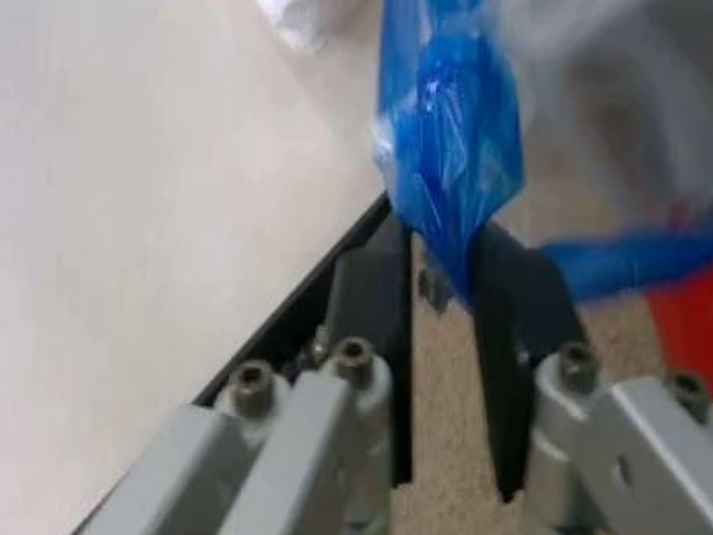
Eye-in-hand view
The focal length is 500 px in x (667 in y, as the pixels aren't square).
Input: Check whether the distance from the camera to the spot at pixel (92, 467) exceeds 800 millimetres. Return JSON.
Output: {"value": false}
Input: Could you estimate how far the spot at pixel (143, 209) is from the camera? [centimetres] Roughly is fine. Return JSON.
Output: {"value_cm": 45}
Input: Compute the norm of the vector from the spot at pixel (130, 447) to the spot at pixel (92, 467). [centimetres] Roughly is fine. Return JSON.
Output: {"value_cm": 4}
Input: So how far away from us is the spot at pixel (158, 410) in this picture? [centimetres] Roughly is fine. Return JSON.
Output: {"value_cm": 52}
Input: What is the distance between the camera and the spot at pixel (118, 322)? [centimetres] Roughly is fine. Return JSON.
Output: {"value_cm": 48}
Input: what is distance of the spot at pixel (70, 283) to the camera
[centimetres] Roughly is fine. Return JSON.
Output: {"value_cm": 45}
